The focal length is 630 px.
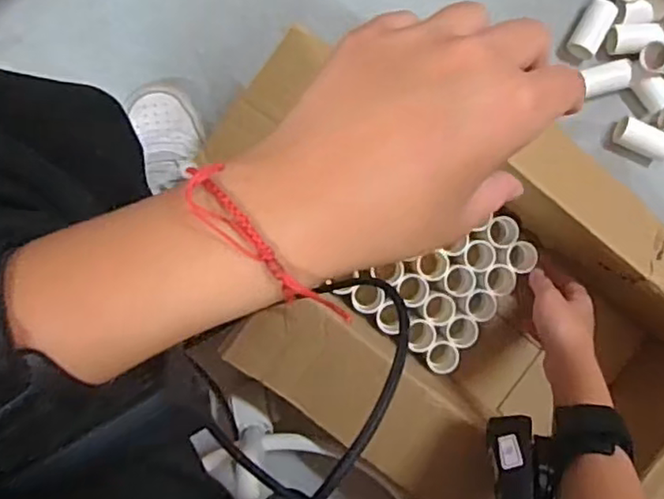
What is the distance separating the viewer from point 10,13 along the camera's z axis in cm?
60.1

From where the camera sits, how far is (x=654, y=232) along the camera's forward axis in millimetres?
530

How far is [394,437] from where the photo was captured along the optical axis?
19.87 inches

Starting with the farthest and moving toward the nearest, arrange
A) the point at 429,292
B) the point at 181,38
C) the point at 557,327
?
1. the point at 181,38
2. the point at 429,292
3. the point at 557,327

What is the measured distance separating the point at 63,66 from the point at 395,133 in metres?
0.55

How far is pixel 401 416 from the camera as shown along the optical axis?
0.50 meters

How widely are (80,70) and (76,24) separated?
43mm

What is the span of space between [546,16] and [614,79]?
0.09 metres

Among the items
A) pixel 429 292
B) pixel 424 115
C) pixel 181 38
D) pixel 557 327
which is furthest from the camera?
pixel 181 38

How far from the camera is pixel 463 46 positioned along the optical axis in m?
0.18

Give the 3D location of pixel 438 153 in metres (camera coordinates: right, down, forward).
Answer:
(0.030, -0.027, 0.175)

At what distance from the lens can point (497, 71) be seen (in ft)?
0.60

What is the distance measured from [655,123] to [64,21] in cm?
59.0

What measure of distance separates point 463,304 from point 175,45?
0.38 m

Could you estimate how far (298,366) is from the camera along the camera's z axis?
0.50 meters

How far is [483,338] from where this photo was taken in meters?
0.63

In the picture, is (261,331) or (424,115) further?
(261,331)

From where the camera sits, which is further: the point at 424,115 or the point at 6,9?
the point at 6,9

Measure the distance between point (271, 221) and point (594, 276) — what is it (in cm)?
48.2

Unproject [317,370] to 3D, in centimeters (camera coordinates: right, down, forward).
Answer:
(-1.0, 9.4, 49.8)

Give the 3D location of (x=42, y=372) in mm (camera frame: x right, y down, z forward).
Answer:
(-74, 31, 171)

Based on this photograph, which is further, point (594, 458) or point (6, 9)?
point (6, 9)

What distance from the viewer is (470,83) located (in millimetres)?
180
